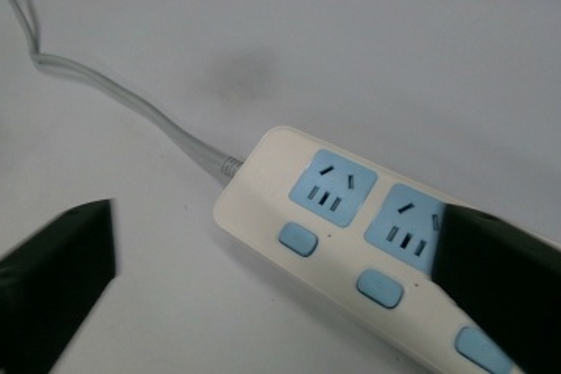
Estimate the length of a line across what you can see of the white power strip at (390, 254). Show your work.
Physical size ~ 6.9 cm
Endpoints: (351, 312), (435, 190)
Size in pixels = sqrt((435 - 351)**2 + (312 - 190)**2) = 148 px
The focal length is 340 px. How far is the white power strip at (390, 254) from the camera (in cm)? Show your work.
Distance = focal length * physical size / size in pixels = 340 * 6.9 / 148 = 15.9 cm
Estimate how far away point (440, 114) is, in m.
0.20
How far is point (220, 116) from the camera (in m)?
0.25
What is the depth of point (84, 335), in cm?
20.6
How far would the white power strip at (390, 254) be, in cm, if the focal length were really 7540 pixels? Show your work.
Distance = focal length * physical size / size in pixels = 7540 * 6.9 / 148 = 351.5 cm
